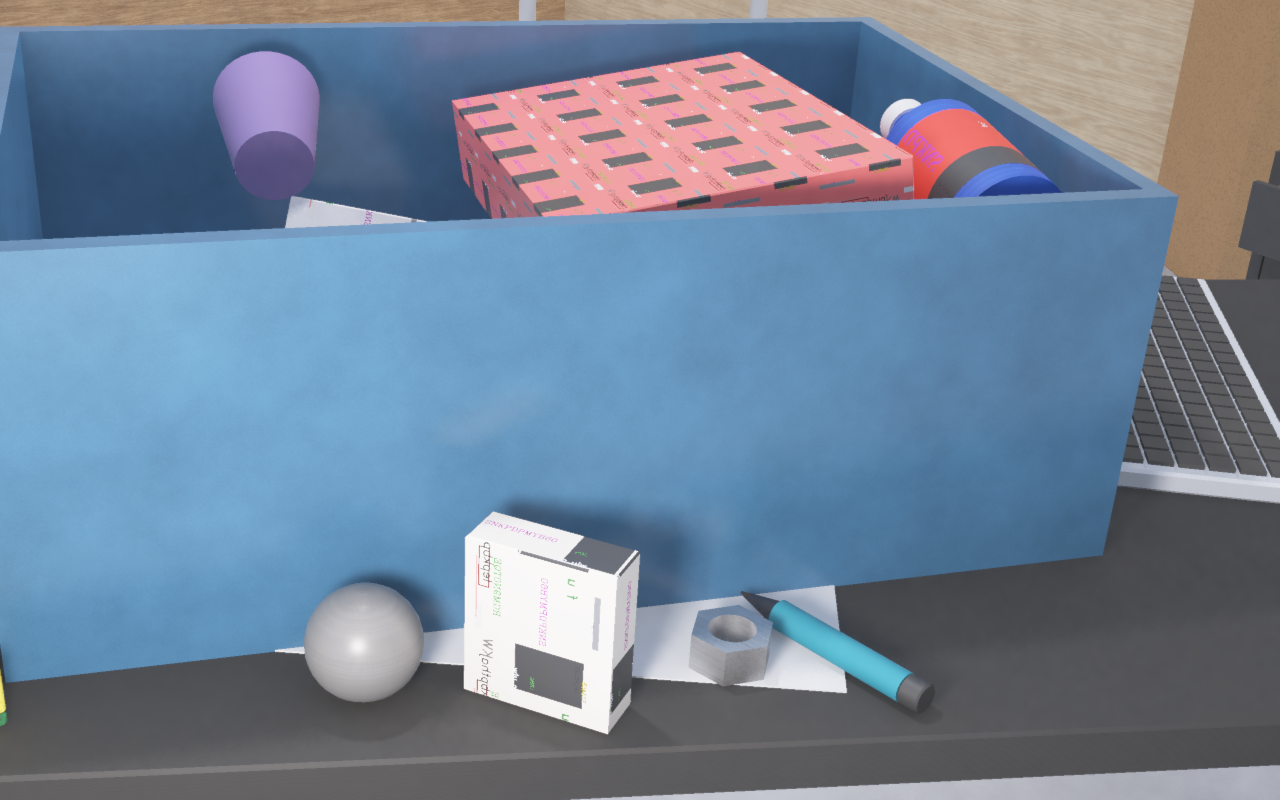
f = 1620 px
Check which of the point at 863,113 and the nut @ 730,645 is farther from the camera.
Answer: The point at 863,113.
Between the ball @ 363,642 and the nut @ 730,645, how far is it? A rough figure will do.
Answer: 7 inches.
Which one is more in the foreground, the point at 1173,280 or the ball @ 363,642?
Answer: The ball @ 363,642.
